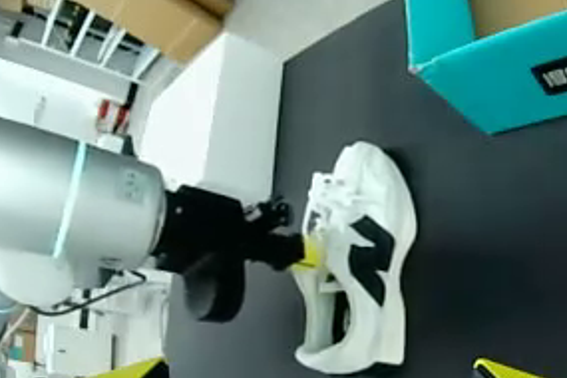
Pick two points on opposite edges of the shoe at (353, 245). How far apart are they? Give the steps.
Real span ≈ 27.6 cm
Endpoints: (341, 372), (364, 144)
Span in pixels = √((364 - 341)² + (372 - 144)²) = 229 px
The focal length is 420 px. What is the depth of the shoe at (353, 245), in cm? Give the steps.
Depth = focal length × real span / span in pixels = 420 × 27.6 / 229 = 50.6 cm
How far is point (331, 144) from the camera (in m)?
0.656
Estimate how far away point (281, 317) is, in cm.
65.2
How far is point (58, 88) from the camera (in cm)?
428.1
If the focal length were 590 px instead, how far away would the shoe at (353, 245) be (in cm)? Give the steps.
Depth = focal length × real span / span in pixels = 590 × 27.6 / 229 = 71.1 cm
